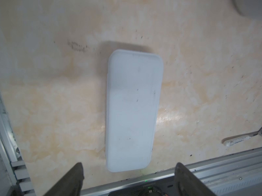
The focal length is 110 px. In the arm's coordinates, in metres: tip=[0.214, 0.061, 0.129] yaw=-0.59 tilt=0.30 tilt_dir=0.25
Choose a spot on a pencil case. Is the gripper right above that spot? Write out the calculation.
Pencil case: pixel (133, 110)
Spot straight below the gripper: (113, 121)
Offset right in the picture ≈ 0.033 m
Offset up in the picture ≈ 0.016 m
Picture right, in the arm's axes = (cos(yaw), sin(yaw)) = (cos(-0.59), sin(-0.59)) = (0.831, -0.556)
Picture up, in the arm's axes = (-sin(yaw), cos(yaw)) = (0.556, 0.831)
Move = offset right * picture right + offset up * picture up = 0.033 * (0.831, -0.556) + 0.016 * (0.556, 0.831) = (0.036, -0.005) m
Target = tip + move = (0.214, 0.061) + (0.036, -0.005) = (0.250, 0.056) m
Length of the move = sqrt(0.036^2 + (-0.005)^2) = 0.036 m
Lined up (within 0.02 m)? 0.036 >= 0.02, so no
